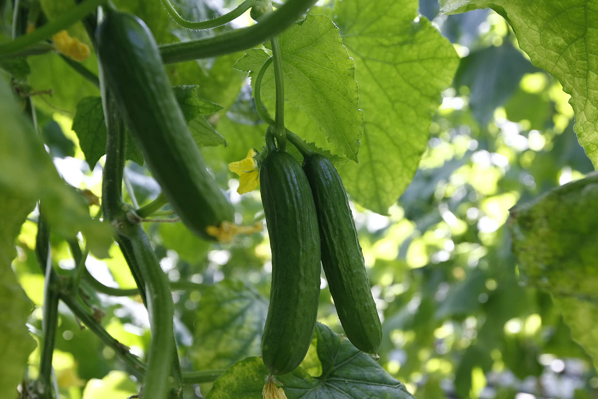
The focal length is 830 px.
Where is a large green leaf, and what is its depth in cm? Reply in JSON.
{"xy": [314, 85], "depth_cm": 64.5}
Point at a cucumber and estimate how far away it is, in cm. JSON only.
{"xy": [158, 121], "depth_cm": 45.9}
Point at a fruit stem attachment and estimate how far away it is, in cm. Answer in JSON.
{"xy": [279, 94], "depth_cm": 59.7}
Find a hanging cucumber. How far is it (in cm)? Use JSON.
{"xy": [290, 260], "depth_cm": 54.6}
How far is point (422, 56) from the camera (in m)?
0.839
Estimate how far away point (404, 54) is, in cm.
84.0
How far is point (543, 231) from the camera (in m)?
0.621
